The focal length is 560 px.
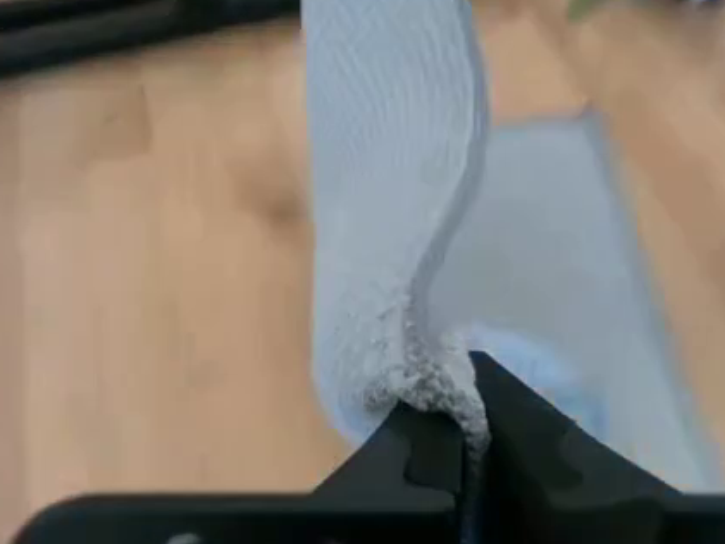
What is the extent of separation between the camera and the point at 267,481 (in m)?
0.308

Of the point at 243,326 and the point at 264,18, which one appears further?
the point at 264,18

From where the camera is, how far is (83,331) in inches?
14.24

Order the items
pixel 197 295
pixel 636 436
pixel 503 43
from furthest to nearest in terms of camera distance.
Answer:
1. pixel 503 43
2. pixel 197 295
3. pixel 636 436

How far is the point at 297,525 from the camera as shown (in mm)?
34

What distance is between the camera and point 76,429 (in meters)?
0.332

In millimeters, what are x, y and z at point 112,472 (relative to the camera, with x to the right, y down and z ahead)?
(-137, 111, 319)

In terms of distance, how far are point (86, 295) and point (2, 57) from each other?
8.82 inches

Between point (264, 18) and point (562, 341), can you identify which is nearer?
point (562, 341)

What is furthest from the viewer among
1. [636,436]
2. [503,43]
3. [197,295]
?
[503,43]

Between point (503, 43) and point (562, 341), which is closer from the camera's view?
point (562, 341)

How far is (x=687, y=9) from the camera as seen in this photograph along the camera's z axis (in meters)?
0.446

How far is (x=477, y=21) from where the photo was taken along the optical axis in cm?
46.5

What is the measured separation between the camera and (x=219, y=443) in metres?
0.320

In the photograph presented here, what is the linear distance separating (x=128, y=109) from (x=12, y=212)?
11.0cm

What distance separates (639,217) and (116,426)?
353 millimetres

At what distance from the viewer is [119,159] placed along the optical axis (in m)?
0.423

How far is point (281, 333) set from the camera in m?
0.349

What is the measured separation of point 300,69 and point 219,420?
27.6 centimetres

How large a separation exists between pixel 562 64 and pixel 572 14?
0.060m

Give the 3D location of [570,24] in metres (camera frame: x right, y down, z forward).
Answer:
(0.174, -0.205, 0.452)

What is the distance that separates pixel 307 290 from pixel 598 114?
0.252m

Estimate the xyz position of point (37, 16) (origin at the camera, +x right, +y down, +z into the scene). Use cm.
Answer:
(-25.6, -20.2, 46.9)
